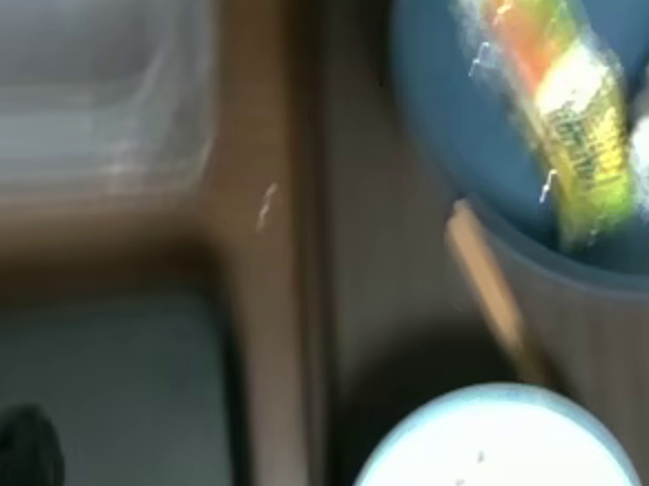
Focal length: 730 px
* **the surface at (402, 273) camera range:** 31.9 centimetres
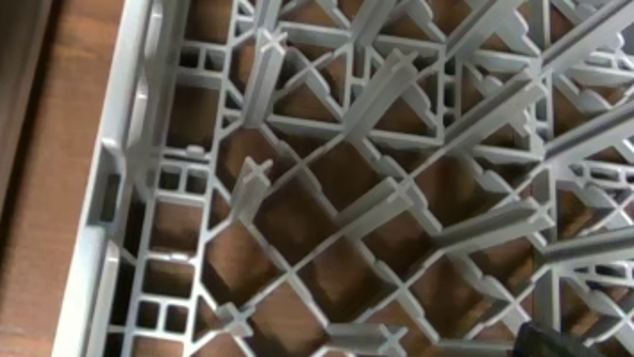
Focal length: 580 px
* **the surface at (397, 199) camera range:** 27.4 centimetres
